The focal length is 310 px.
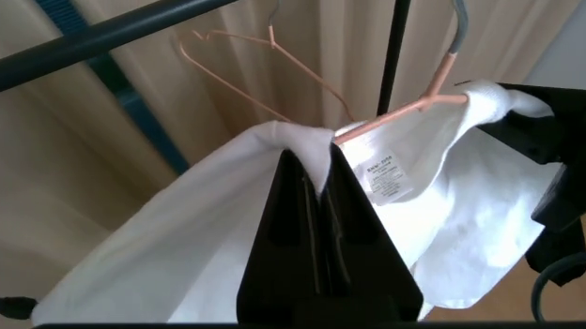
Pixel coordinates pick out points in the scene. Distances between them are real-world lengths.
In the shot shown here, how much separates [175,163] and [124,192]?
0.156 m

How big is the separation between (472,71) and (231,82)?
0.763 metres

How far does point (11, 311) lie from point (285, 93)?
67.5 cm

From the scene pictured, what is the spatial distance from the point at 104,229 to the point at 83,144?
0.853 feet

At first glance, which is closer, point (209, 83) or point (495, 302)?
point (209, 83)

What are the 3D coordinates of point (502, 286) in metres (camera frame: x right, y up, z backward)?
(0.827, -0.482, -1.202)

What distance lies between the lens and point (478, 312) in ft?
3.808

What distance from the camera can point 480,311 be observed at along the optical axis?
116.2cm

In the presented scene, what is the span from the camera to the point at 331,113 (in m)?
0.878

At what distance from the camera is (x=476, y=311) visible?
3.814ft

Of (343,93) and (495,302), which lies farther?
(495,302)

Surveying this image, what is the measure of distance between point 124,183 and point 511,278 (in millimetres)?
1428

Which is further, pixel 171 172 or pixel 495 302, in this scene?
pixel 495 302

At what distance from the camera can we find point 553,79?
1.191 meters

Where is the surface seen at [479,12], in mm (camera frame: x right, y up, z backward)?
(455, 372, -747)

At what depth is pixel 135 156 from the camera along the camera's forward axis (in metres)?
0.666

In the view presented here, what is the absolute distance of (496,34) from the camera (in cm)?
85.2

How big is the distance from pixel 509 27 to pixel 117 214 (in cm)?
117.0

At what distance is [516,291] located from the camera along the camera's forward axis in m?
1.185

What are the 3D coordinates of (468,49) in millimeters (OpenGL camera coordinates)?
(486, 321, -850)

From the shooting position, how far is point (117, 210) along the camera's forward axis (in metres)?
0.762
